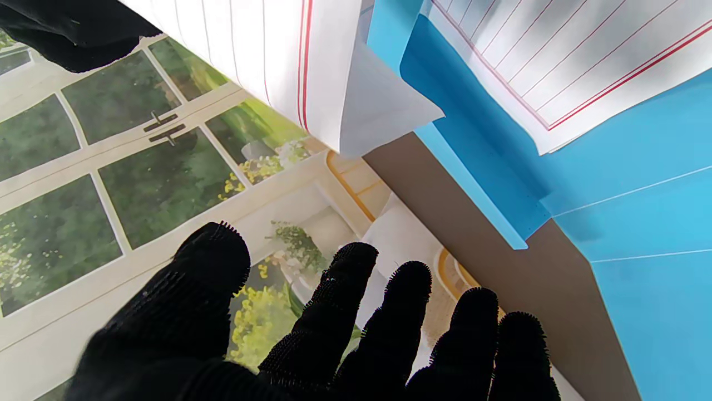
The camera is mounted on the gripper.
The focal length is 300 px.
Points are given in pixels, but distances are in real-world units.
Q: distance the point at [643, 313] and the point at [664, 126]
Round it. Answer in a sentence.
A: Measured in 3D, the distance from the point at [643, 313] to the point at [664, 126] is 7 inches.
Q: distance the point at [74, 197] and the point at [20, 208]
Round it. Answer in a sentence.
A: Measured in 3D, the distance from the point at [74, 197] to the point at [20, 208] is 3 inches.
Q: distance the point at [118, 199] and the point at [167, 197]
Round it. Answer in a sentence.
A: Measured in 3D, the distance from the point at [118, 199] to the point at [167, 197] is 3 inches.
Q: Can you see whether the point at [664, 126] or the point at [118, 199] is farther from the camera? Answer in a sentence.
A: Of the point at [664, 126] and the point at [118, 199], the more remote from the camera is the point at [118, 199].
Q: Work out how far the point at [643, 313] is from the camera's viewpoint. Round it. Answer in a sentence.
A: The range from the camera to the point at [643, 313] is 11 inches.
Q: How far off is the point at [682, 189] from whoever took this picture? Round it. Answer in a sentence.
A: The scene depth at the point at [682, 189] is 8 inches.
